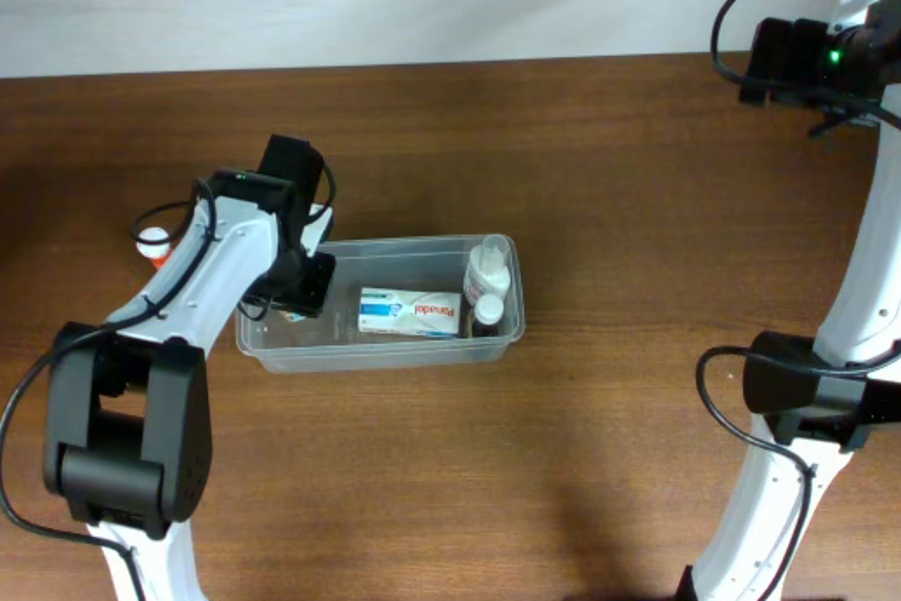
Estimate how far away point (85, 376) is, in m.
0.49
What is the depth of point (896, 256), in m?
0.48
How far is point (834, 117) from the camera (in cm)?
63.5
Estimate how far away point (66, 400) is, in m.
0.49
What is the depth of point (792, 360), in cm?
53.8
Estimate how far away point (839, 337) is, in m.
0.51
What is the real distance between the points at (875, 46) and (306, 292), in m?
0.54
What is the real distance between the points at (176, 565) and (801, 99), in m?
0.60
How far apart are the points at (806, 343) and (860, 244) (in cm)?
8.9
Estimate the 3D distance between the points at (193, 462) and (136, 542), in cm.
8.2
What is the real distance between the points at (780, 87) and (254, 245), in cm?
43.3
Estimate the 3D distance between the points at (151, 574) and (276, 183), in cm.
31.8
